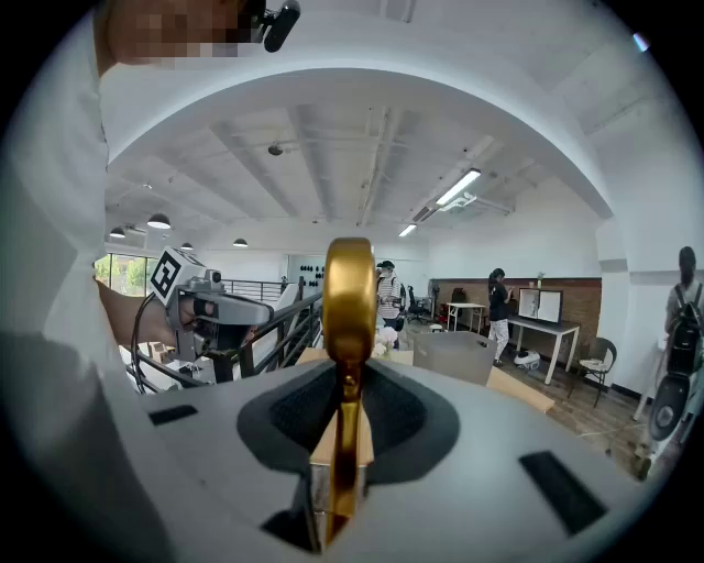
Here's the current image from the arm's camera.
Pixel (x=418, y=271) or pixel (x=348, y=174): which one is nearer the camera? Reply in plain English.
Pixel (x=348, y=174), it seems.
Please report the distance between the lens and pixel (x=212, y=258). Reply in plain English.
Roughly 5.40m.
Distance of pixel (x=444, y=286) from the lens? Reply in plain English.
Roughly 5.05m.
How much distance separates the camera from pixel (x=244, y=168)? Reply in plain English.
Roughly 2.95m from the viewpoint.
